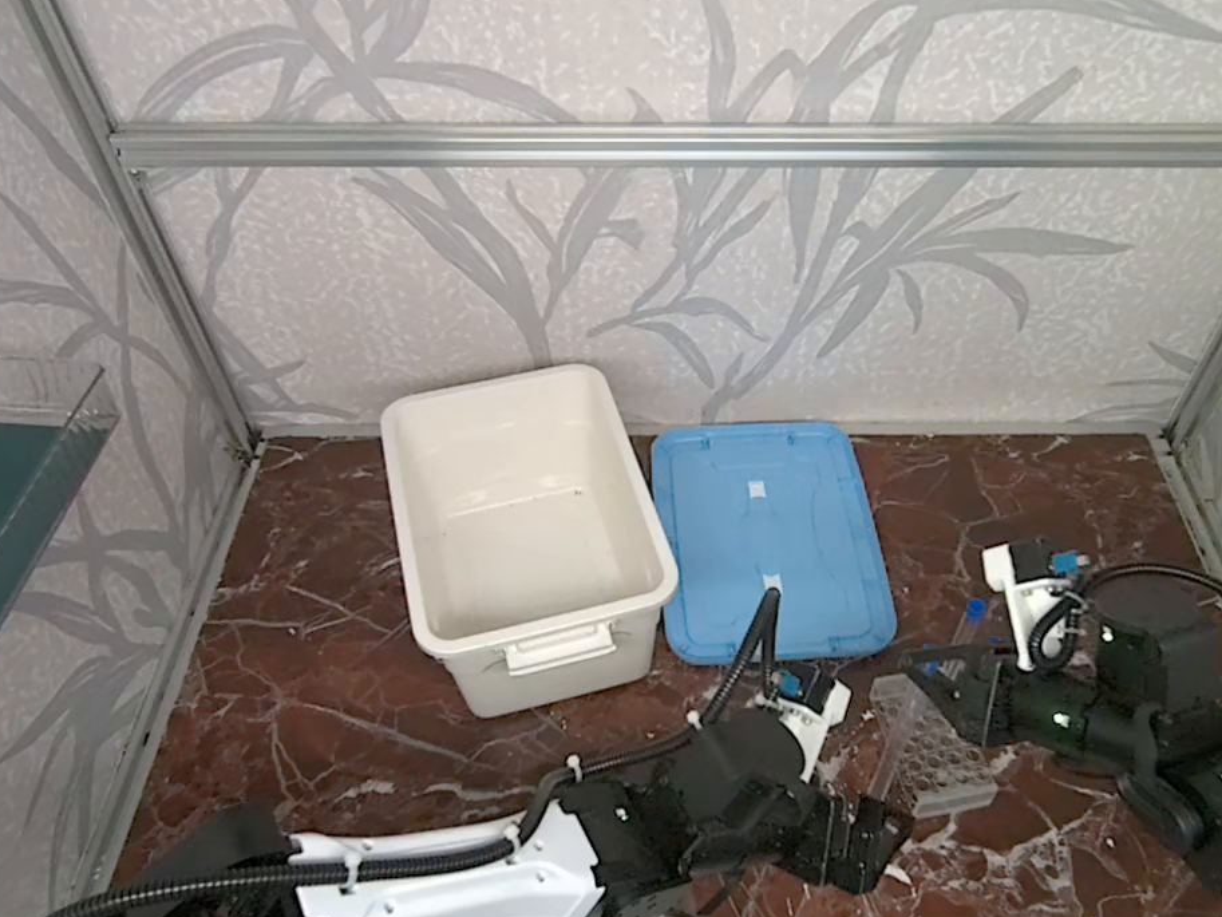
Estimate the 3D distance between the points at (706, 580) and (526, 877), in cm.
57.1
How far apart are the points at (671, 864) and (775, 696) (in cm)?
14.4
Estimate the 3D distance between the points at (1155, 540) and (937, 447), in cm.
27.1
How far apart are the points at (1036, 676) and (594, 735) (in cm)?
45.3
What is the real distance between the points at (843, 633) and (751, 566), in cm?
12.6
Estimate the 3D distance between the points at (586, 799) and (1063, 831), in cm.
53.0
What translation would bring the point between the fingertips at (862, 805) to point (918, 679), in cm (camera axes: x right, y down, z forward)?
3.7, -10.4, -2.8
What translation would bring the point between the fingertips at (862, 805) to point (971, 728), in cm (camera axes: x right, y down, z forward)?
5.4, -8.3, -10.5
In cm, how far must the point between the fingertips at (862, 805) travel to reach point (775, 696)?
15.0
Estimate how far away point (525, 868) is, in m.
0.54
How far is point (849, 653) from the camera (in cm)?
102.5
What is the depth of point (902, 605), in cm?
107.4
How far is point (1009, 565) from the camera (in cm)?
70.2
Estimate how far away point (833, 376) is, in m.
1.23
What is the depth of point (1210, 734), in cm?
59.6
